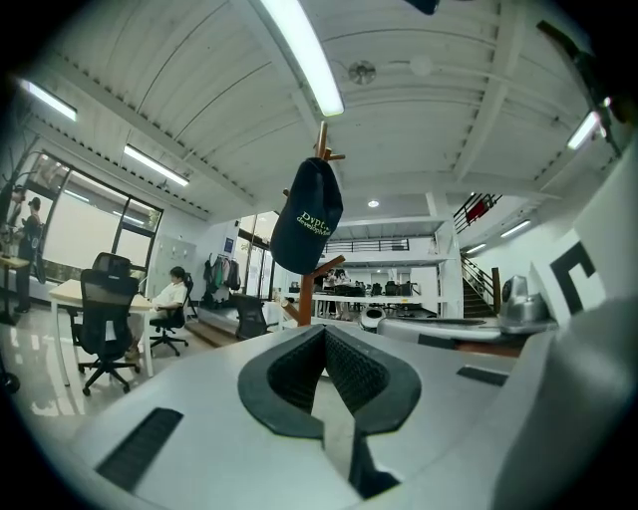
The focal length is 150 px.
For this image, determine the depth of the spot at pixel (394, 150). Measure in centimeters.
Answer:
Roughly 159.2 cm
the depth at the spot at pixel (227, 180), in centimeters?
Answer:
Roughly 223.2 cm
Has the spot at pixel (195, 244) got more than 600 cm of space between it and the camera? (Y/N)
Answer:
N
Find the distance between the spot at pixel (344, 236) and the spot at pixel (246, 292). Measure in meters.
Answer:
Roughly 4.082 m
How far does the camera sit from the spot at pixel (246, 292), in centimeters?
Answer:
Roughly 462.8 cm
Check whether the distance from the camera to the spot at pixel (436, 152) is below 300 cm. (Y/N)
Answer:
Y
